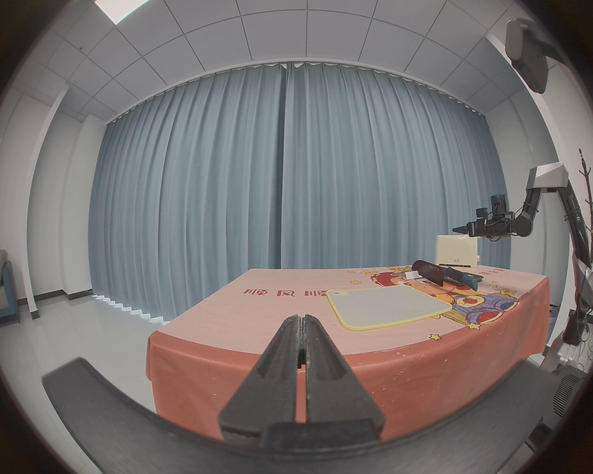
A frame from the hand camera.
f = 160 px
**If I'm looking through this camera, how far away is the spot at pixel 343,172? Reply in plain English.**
From the lens, the spot at pixel 343,172 is about 1.23 m away.

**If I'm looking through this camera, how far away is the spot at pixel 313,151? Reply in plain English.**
From the lens, the spot at pixel 313,151 is about 1.22 m away.

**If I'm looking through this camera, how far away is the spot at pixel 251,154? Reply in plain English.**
From the lens, the spot at pixel 251,154 is about 1.23 m away.

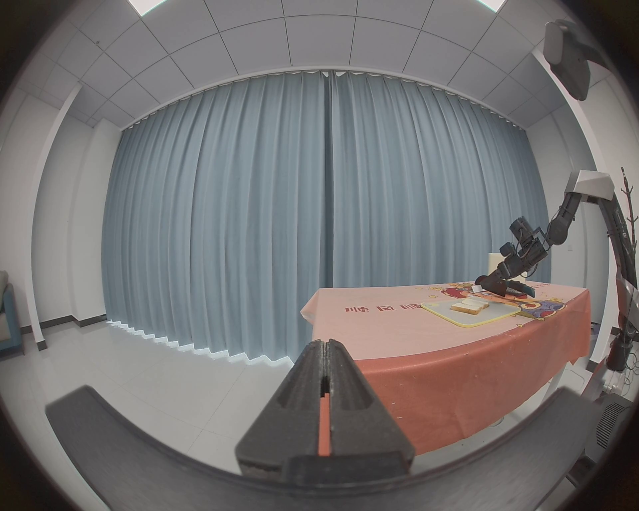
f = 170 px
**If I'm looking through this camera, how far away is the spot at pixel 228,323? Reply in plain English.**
From the lens, the spot at pixel 228,323 is about 1.30 m away.

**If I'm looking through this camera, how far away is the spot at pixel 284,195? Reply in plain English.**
From the lens, the spot at pixel 284,195 is about 1.30 m away.

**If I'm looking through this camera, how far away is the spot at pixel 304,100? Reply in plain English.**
From the lens, the spot at pixel 304,100 is about 1.30 m away.

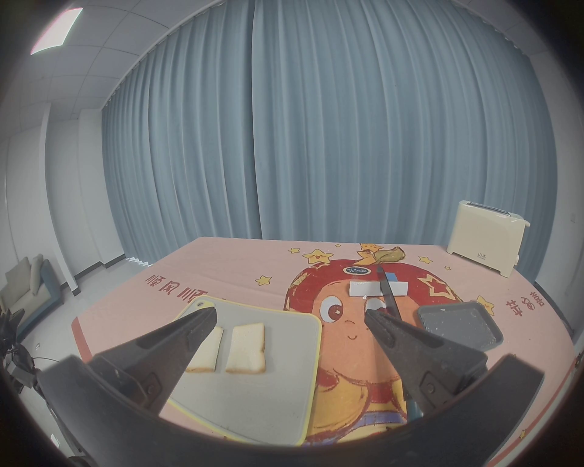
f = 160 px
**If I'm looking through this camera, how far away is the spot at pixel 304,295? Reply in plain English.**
From the lens, the spot at pixel 304,295 is about 0.29 m away.

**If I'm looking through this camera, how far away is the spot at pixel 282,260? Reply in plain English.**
From the lens, the spot at pixel 282,260 is about 0.43 m away.

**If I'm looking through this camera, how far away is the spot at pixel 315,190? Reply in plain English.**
From the lens, the spot at pixel 315,190 is about 0.96 m away.

